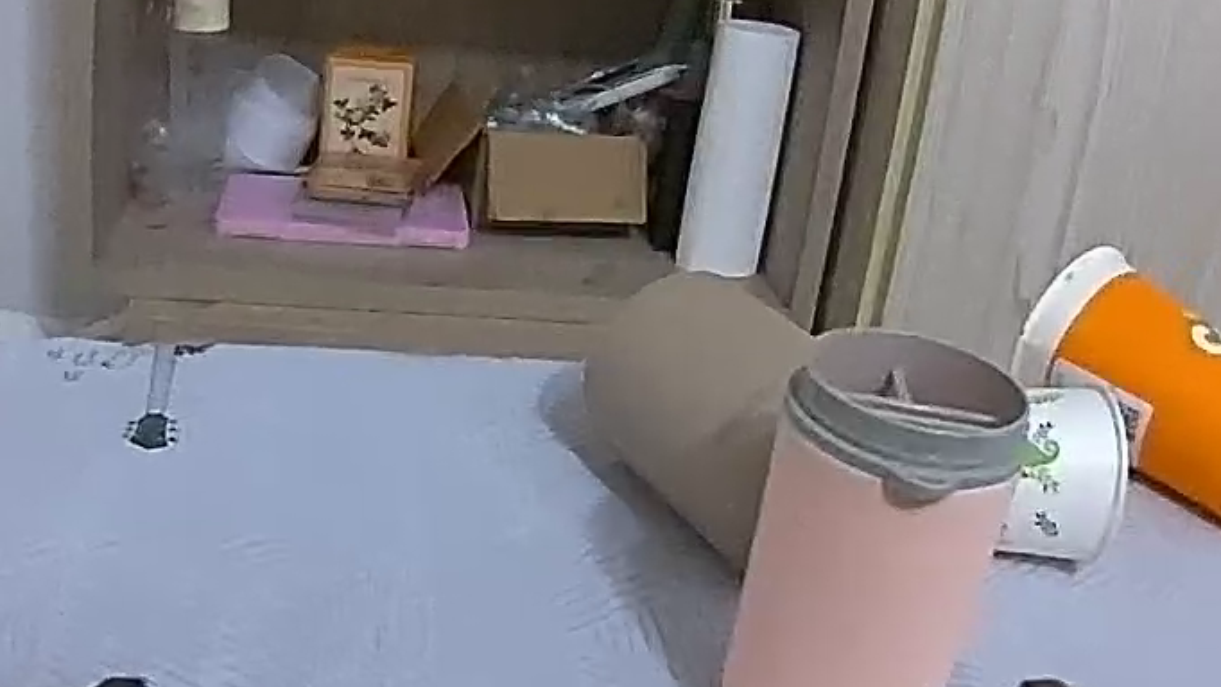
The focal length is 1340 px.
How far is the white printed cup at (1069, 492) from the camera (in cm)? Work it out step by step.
Actual size ≈ 6.4 cm
Endpoints: (1055, 564), (1090, 386)
Apparent size = √((1090 - 1055)² + (564 - 386)²) = 181 px
Distance from the camera = focal length · actual size / apparent size = 1340 · 6.4 / 181 = 47.4 cm
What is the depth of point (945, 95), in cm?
76.7
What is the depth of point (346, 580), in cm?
40.6
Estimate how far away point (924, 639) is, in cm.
32.1
